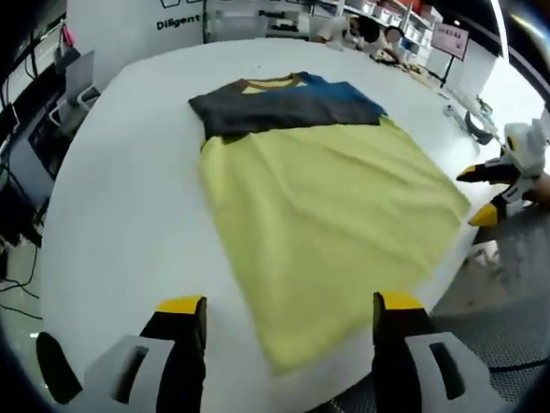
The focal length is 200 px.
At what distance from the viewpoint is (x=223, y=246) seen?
15.9 cm

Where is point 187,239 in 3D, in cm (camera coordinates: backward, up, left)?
(-15.9, -2.8, 7.6)

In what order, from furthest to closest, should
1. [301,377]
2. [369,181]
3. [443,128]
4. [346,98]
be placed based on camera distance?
[443,128] > [346,98] > [369,181] > [301,377]

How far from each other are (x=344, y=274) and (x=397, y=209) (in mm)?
107

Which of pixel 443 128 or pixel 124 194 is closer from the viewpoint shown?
pixel 124 194

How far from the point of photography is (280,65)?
1.471ft

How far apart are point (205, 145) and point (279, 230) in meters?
0.133

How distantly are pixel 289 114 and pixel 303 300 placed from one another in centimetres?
23.9

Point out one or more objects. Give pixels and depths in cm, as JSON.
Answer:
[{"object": "yellow template", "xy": [325, 218], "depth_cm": 18.1}, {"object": "shirt", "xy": [288, 101], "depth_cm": 29.6}]

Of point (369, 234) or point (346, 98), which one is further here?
point (346, 98)

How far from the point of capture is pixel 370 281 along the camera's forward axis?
150 millimetres

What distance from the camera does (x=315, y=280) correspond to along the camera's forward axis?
0.148 metres

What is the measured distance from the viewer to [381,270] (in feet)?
0.510

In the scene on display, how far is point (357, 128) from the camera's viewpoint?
0.281 m

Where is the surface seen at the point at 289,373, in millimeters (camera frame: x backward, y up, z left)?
(-106, -121, -9)

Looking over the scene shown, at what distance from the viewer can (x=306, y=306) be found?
0.136 m

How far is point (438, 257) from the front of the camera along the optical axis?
0.166m

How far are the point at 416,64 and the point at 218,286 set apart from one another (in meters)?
2.270
